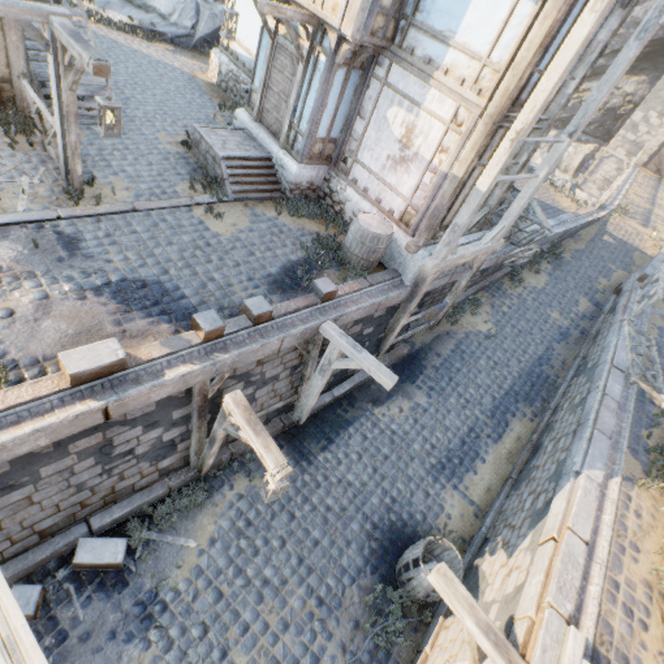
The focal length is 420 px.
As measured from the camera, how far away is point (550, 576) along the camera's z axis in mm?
6195

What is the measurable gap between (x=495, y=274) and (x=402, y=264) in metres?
7.00

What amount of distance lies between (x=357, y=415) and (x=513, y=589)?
17.1 ft

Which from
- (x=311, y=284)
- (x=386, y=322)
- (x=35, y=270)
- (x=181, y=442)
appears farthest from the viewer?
(x=386, y=322)

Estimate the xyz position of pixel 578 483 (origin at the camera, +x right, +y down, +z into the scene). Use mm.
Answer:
(4424, 2725, 7584)

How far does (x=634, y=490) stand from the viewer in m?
8.13

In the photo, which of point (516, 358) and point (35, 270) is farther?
point (516, 358)

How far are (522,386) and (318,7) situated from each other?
11404mm

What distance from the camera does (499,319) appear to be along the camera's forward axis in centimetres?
1471

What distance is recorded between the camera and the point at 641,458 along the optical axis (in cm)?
885

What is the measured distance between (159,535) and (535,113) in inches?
402

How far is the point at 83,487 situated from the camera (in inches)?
262

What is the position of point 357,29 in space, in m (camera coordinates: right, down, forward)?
(0.50, -6.04, 8.37)

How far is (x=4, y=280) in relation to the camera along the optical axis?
649cm

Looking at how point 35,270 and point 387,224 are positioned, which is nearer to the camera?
point 35,270

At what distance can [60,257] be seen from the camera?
7.21m

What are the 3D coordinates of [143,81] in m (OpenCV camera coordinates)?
(-6.14, -8.17, 13.48)

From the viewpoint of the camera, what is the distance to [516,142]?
304 inches

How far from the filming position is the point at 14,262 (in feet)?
22.3

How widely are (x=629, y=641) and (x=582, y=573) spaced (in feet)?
3.00

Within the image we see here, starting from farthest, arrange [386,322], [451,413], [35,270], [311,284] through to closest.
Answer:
[451,413]
[386,322]
[311,284]
[35,270]

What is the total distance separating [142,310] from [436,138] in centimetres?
690

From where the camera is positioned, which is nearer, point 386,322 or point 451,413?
point 386,322
